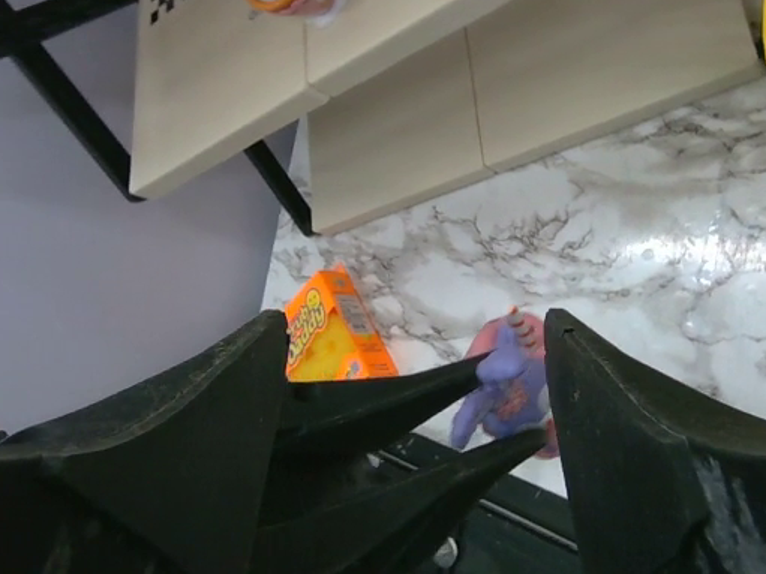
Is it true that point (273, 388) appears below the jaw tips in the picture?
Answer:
yes
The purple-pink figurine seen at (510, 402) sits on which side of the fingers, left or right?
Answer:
right
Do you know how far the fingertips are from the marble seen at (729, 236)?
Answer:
35.2 centimetres
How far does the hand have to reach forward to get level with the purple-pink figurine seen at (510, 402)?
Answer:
1.1 centimetres
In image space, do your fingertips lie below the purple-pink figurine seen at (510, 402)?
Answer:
no
